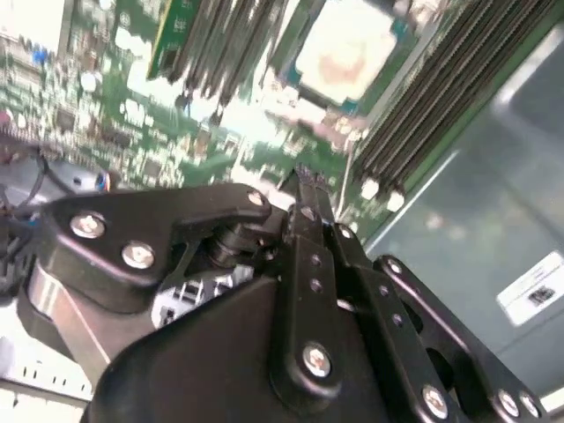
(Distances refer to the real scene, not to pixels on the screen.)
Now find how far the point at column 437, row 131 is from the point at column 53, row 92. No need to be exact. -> 232 mm.
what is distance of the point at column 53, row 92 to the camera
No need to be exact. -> 205 mm.
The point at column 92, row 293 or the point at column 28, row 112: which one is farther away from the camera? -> The point at column 28, row 112.
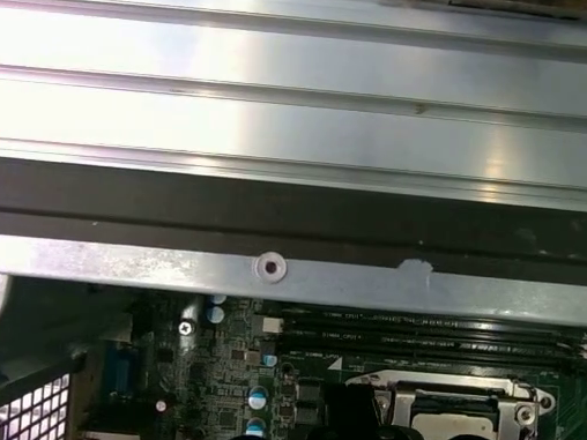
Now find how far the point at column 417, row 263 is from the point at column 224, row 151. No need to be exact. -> 194 mm.
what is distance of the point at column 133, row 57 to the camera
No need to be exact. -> 255 mm.
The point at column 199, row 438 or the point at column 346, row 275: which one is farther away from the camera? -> The point at column 199, row 438.
